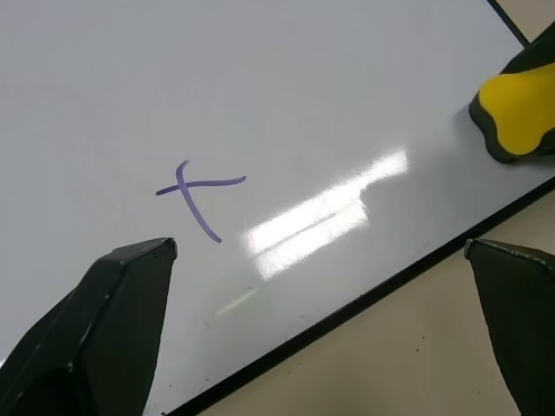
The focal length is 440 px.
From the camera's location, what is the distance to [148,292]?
0.09 meters

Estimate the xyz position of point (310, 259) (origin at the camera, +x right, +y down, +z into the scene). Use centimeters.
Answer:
(1.3, 2.0, 17.4)

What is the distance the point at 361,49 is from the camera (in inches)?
8.69

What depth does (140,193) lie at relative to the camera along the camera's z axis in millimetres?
173

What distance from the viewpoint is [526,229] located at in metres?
0.20

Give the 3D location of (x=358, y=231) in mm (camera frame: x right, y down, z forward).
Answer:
(33, 10, 182)

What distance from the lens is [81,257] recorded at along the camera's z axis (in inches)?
6.27

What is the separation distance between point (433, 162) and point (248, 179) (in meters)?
0.09

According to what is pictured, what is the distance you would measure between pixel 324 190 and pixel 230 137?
0.05 metres

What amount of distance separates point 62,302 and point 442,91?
0.661 ft

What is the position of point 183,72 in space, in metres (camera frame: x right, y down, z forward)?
(-0.042, -0.060, 0.198)

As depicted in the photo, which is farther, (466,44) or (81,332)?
(466,44)

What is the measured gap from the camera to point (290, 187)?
185 millimetres

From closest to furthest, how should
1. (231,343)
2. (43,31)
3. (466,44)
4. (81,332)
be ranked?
(81,332) → (231,343) → (43,31) → (466,44)

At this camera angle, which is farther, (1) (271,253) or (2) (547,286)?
(1) (271,253)

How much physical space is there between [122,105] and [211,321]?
0.317ft

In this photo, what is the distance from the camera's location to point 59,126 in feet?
0.58

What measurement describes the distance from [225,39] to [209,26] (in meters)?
0.01

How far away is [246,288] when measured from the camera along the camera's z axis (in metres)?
0.17

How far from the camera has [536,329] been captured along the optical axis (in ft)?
0.25

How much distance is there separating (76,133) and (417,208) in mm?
144

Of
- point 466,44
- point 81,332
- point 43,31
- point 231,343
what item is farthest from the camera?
point 466,44

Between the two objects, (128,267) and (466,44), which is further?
(466,44)
